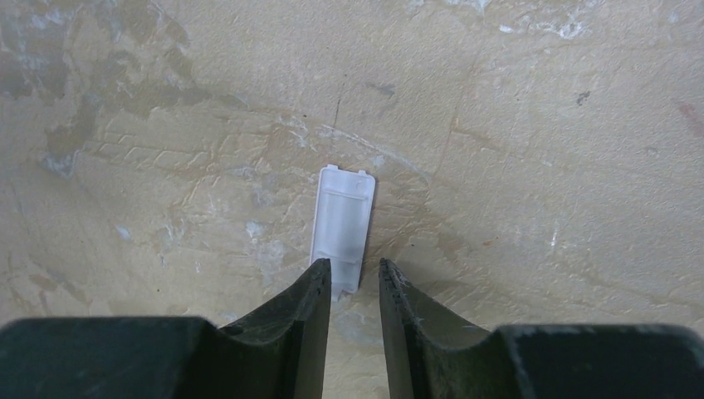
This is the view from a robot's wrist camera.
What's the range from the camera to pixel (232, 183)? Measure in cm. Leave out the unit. 16.7
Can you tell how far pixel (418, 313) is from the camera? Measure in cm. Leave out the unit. 8.6
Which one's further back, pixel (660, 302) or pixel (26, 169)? pixel (26, 169)
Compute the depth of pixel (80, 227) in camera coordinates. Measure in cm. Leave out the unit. 19.4
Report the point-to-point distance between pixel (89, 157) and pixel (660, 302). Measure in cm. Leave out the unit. 26.6
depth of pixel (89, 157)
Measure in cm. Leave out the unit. 18.0
